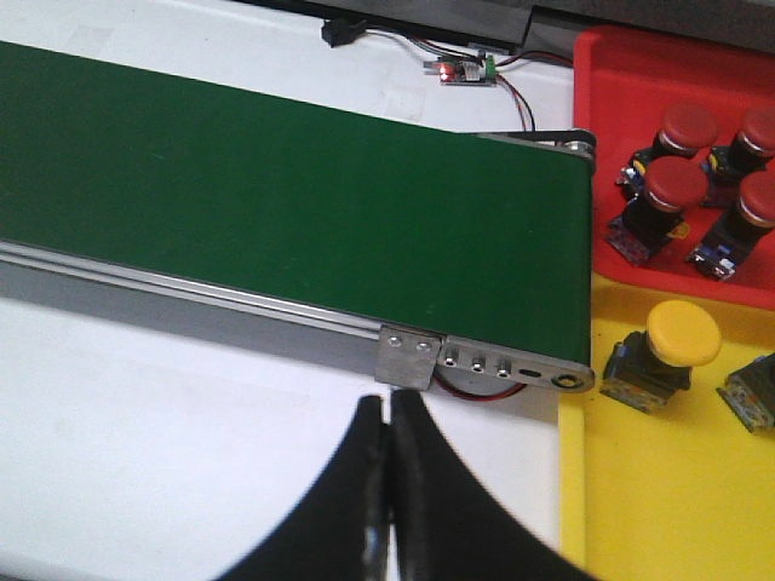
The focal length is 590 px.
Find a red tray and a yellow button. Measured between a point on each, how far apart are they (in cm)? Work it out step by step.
Red tray: at (618, 73), depth ≈ 52.5 cm
Yellow button: at (682, 332), depth ≈ 31.1 cm
Offset across the image ≈ 21.2 cm
Depth offset = 52.5 − 31.1 = 21.4 cm
Total distance = √(offset across the image² + depth offset²) = √(21.2² + 21.4²) = 30.1 cm
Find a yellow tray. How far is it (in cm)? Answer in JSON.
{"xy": [654, 485], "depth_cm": 34.3}
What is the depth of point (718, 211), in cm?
45.4
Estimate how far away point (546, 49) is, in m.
0.545
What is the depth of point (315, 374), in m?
0.368
